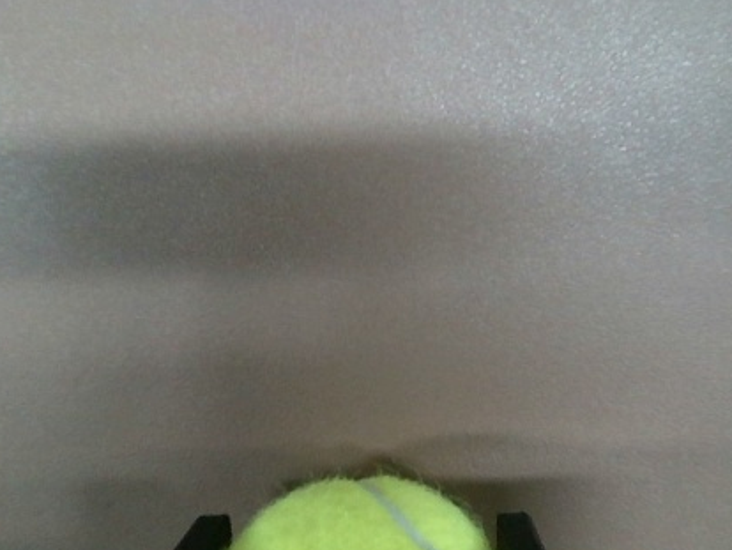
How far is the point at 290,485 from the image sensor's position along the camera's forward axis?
163 mm

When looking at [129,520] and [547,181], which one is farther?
[129,520]

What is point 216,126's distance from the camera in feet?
0.490

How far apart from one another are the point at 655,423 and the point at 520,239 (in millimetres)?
54

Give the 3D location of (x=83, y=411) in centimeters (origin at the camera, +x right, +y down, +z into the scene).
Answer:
(-6.6, 3.2, 16.4)

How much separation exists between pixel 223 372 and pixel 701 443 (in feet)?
0.368

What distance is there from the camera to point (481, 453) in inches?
6.21

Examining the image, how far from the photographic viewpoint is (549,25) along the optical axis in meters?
0.140

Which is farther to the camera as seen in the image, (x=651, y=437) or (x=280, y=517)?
(x=651, y=437)

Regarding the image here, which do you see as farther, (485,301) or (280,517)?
(485,301)

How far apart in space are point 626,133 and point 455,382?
6.6 centimetres

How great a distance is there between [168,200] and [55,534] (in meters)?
0.089

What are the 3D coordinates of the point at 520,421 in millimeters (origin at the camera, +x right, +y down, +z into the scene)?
(36, 34, 156)

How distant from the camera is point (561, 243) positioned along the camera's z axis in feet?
0.485

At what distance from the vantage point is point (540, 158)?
145mm

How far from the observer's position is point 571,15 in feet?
0.456

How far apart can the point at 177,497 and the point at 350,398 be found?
5.0 centimetres

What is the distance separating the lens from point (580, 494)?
6.21 inches

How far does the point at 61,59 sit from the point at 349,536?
114mm

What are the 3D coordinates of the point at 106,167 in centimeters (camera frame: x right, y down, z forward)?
(-5.6, -2.3, 15.3)

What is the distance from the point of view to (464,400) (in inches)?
6.14
